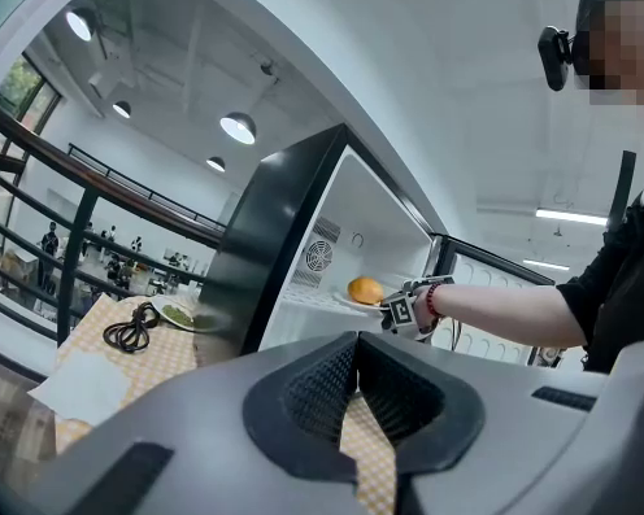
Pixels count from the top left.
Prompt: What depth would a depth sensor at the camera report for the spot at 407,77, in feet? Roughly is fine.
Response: About 4ft.

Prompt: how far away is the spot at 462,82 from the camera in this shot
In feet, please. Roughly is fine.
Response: About 5ft.

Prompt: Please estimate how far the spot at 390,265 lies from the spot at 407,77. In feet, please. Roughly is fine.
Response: About 7ft.

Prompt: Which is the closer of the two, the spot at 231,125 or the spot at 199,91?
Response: The spot at 231,125.

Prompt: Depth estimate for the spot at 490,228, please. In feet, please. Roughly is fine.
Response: About 13ft.

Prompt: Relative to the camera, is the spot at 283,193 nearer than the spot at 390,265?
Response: Yes.

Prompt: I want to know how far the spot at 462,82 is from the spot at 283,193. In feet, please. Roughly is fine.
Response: About 10ft.

